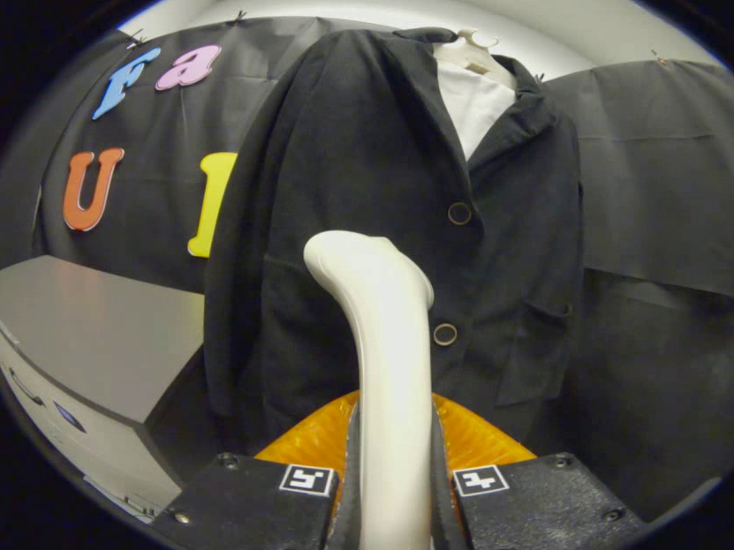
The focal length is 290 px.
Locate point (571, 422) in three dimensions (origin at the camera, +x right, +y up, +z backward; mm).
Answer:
(447, -386, -428)

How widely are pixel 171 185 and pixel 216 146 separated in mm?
165

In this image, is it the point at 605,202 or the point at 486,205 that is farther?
the point at 605,202

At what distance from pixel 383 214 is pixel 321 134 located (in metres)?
0.101

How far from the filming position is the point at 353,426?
9.8 centimetres

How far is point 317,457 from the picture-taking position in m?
0.076

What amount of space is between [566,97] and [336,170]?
2.793 feet

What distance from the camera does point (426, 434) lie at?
90 millimetres

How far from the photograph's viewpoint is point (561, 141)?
25.5cm

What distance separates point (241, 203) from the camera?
10.39 inches

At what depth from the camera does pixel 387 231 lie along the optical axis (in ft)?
0.747

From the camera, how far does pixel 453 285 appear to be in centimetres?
23.8

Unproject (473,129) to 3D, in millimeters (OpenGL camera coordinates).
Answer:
(100, 167, -232)

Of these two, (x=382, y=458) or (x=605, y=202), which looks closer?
(x=382, y=458)

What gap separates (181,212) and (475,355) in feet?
2.439

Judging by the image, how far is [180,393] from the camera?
211mm

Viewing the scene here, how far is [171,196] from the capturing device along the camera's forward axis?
1.918 feet

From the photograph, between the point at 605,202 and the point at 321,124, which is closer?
the point at 321,124

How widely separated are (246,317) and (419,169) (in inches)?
9.19

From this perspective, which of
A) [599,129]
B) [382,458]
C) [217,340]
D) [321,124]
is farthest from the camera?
[599,129]

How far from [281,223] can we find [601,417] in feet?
2.248

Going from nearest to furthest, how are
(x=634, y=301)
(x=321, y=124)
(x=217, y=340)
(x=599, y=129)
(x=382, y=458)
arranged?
(x=382, y=458), (x=321, y=124), (x=217, y=340), (x=634, y=301), (x=599, y=129)

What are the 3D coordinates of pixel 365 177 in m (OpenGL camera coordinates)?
(-0.003, 0.094, -0.225)
